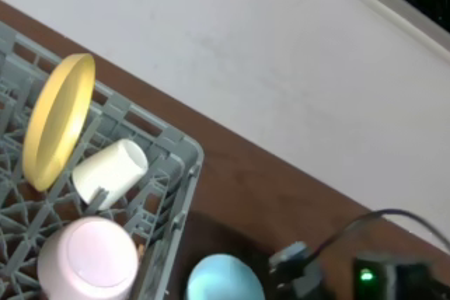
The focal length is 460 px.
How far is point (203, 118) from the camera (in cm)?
91.7
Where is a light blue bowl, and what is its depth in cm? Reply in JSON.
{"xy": [223, 293], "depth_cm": 67.5}
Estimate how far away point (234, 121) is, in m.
0.914
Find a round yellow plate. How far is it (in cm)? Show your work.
Pixel: (65, 97)
Endpoints: (35, 187), (79, 54)
Size in the image = sqrt((79 - 35)^2 + (187 - 54)^2) = 140 px
Actual size ≈ 17.0 cm
Distance = focal length * actual size / size in the image = 460 * 17.0 / 140 = 55.9 cm
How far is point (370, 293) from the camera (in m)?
0.430
